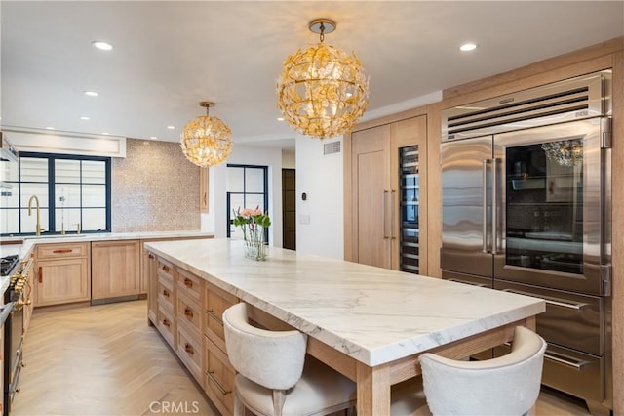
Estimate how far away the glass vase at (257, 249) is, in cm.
295.3
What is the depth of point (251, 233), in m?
2.951
